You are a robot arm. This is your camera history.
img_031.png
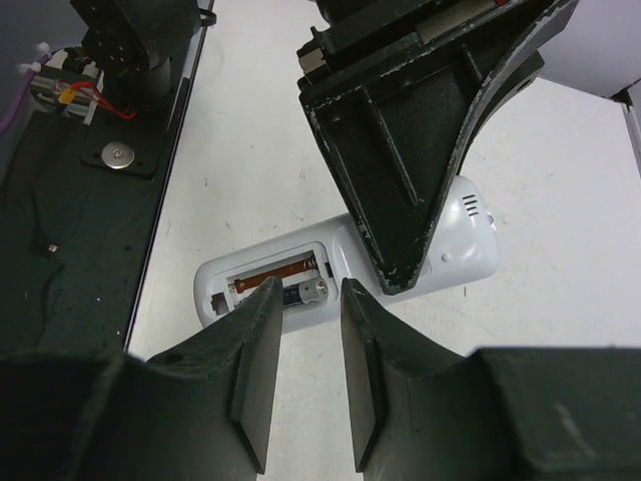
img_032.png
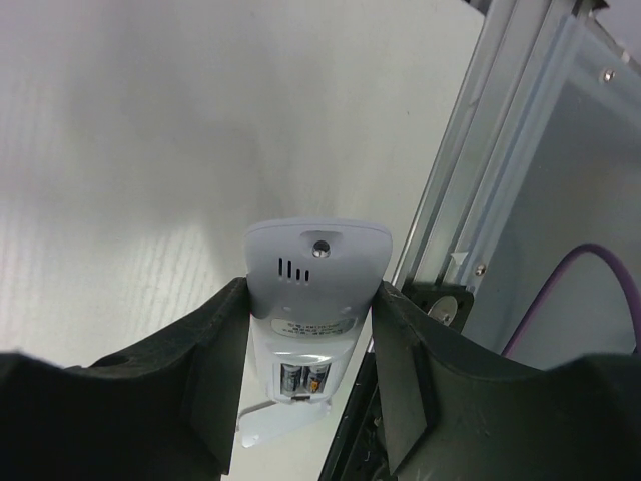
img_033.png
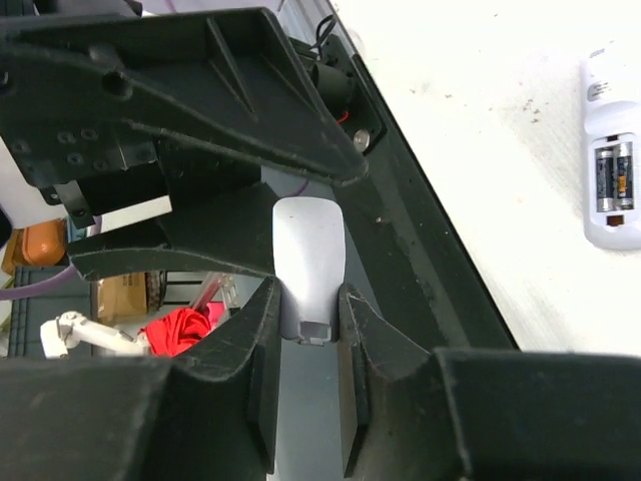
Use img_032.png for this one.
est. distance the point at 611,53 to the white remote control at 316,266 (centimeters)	29.0
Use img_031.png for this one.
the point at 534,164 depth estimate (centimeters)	57.1
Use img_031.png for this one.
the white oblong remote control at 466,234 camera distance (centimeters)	15.5
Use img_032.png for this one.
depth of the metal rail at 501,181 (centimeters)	26.3
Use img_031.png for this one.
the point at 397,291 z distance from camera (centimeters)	15.5
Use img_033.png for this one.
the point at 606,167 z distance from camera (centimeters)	26.6
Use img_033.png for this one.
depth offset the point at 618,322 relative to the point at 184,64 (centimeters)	13.7
